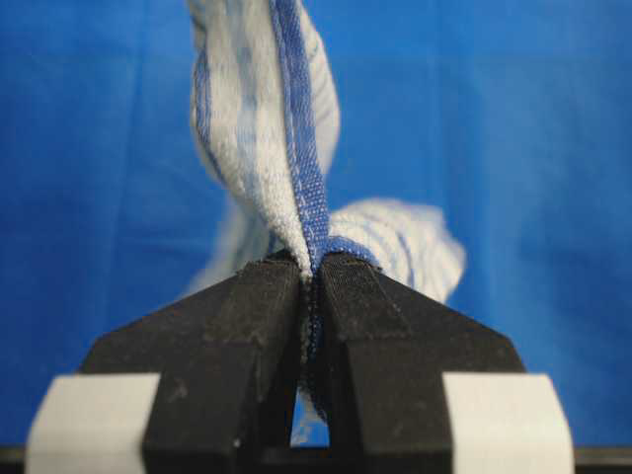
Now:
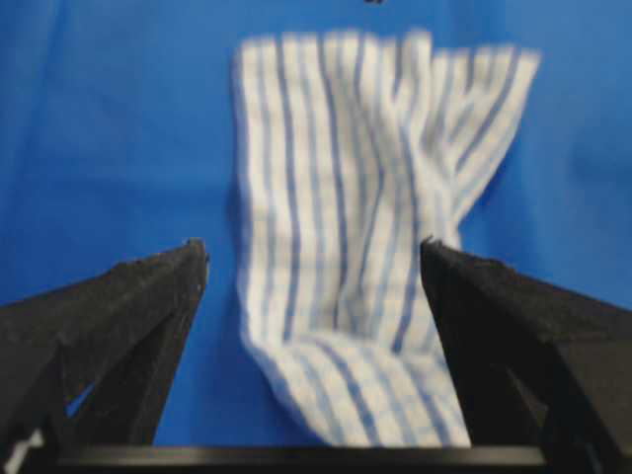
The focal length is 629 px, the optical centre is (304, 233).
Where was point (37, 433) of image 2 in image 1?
on the gripper
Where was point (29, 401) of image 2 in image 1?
on the gripper
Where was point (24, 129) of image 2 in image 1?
[111, 232]
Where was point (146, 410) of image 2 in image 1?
on the gripper
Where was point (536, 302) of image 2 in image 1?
on the gripper
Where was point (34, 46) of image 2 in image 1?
[113, 159]
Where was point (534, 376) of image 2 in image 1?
on the gripper
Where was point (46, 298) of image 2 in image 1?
on the gripper
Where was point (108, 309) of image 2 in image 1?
on the gripper
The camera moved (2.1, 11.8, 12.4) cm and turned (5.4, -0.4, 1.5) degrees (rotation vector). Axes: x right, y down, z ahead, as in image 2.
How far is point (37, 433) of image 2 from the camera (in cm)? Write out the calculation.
In image 1: it moves with the camera, so can't triangulate
Depth ≈ 8.8 cm
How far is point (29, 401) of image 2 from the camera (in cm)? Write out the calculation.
In image 1: it moves with the camera, so can't triangulate
Depth ≈ 8.9 cm
